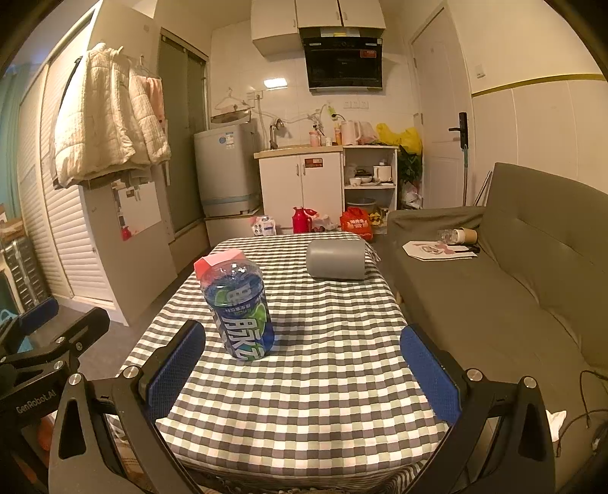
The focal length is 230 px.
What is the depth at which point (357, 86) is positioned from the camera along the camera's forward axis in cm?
179.0

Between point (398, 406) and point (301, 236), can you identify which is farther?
point (301, 236)

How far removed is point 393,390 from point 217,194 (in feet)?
6.735

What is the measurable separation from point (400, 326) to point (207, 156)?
2025mm

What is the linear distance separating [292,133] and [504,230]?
2029mm

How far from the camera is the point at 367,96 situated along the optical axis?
1893 millimetres

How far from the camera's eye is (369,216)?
2.049 m

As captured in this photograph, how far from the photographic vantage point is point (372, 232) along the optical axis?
81.03 inches

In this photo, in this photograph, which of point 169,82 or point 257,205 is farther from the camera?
point 257,205

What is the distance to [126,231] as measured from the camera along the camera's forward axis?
107.2cm

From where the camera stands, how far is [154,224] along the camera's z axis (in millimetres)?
1348

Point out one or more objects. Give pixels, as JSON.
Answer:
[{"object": "grey sofa", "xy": [513, 289]}]

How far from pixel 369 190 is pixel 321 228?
66.5cm

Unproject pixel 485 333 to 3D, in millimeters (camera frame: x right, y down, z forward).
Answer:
(501, 217, 478)

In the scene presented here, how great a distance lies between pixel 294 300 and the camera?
1.235ft

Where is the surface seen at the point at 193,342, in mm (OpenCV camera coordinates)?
(-50, 39, 91)

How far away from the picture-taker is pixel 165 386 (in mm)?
64

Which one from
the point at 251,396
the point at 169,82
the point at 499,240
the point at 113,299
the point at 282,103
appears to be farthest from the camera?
the point at 282,103
